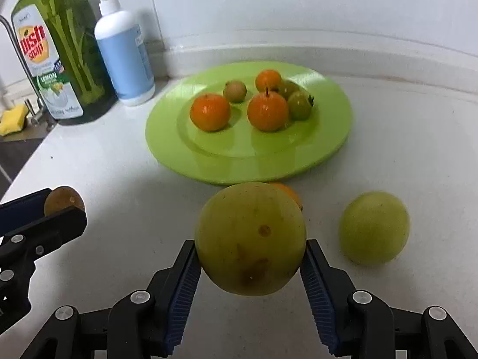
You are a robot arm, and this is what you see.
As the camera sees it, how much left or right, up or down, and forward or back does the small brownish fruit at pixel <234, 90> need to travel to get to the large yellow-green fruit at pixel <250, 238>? right by 18 mm / down by 118 mm / back by 202 mm
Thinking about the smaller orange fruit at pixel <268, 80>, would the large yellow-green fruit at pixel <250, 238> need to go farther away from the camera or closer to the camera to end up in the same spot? farther
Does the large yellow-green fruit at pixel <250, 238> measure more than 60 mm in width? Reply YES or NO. NO
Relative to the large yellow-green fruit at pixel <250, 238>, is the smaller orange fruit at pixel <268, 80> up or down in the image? up
